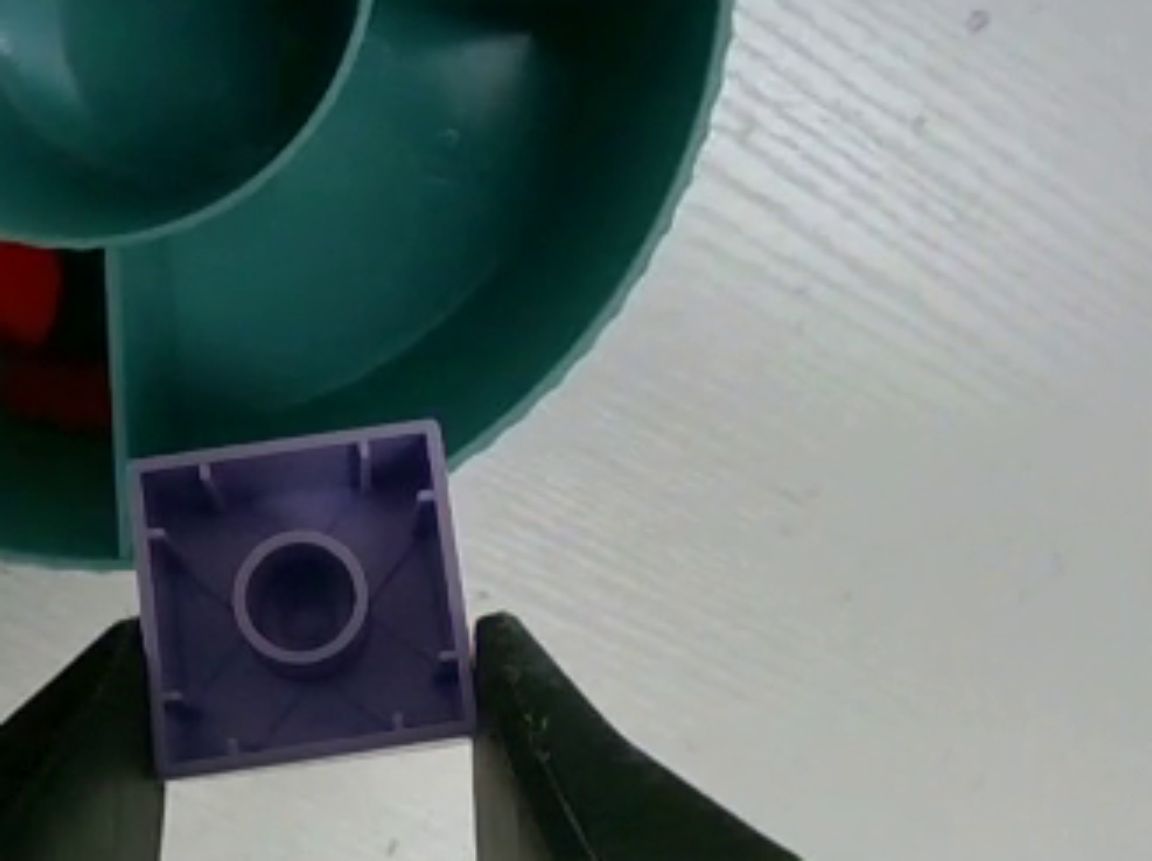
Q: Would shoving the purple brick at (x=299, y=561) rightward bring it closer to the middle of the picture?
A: yes
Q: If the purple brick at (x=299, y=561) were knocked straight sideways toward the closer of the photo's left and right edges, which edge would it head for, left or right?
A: left
